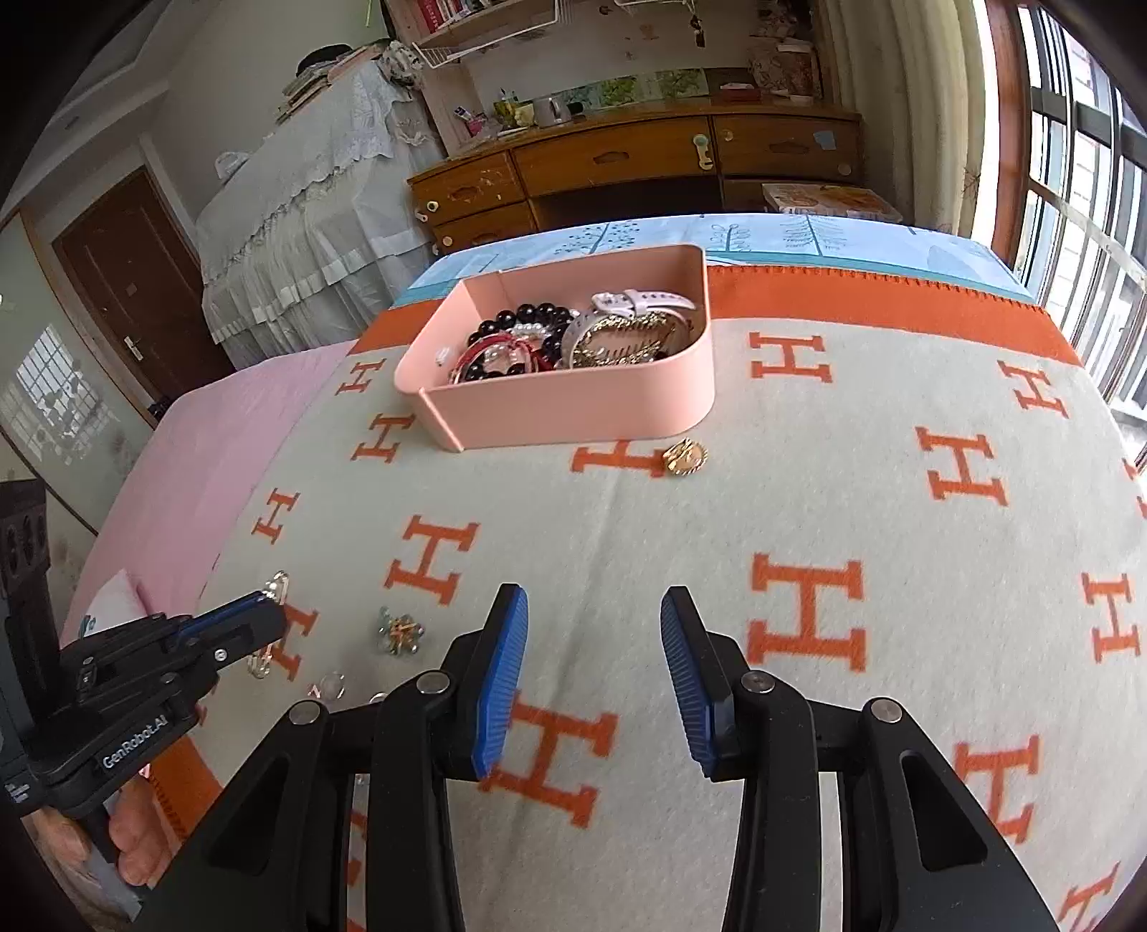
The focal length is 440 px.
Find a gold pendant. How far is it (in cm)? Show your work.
Pixel: (685, 457)
Edge pixels: (664, 469), (703, 447)
Span in the image = sqrt((703 - 664)**2 + (469 - 447)**2) = 45 px
Actual span ~ 2.1 cm
Distance from the camera = focal length * actual span / span in the image = 440 * 2.1 / 45 = 20.5 cm
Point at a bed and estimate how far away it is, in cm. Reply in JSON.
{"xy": [897, 502], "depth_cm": 15.9}
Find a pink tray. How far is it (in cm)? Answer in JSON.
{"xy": [574, 409], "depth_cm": 20.6}
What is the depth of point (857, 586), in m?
0.145
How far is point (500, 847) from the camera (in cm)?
12.1
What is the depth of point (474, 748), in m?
0.063
